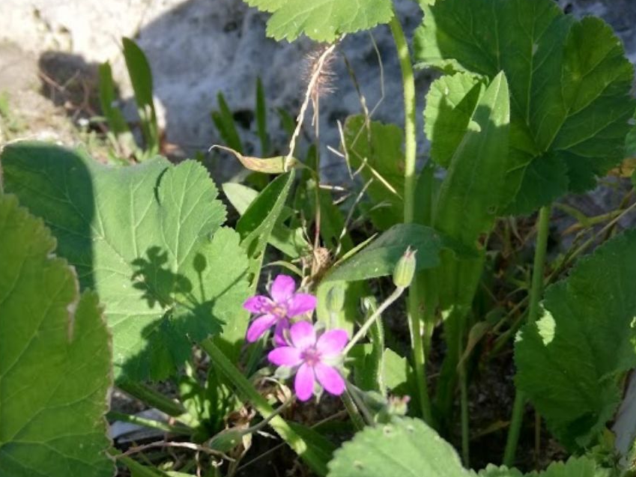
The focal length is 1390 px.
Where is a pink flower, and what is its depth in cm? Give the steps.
Location: (312, 358)
Edge pixels: (294, 323), (330, 394)
Span in pixels = sqrt((330 - 294)^2 + (394 - 323)^2) = 80 px
Actual span ≈ 1.5 cm
Distance from the camera = focal length * actual span / span in pixels = 1390 * 1.5 / 80 = 26.1 cm
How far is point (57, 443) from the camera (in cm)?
25.2
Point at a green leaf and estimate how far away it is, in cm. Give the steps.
Location: (139, 248)
Edge pixels: (33, 144), (216, 332)
Span in pixels = sqrt((216 - 33)^2 + (332 - 144)^2) = 262 px
Actual span ≈ 5.9 cm
Distance from the camera = focal length * actual span / span in pixels = 1390 * 5.9 / 262 = 31.3 cm
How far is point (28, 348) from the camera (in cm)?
25.1
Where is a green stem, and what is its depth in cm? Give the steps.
Location: (408, 205)
Edge pixels: (392, 14), (429, 422)
Span in pixels = sqrt((429 - 392)^2 + (422 - 14)^2) = 410 px
Actual span ≈ 9.6 cm
Distance from the camera = focal length * actual span / span in pixels = 1390 * 9.6 / 410 = 32.5 cm
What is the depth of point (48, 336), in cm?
25.0
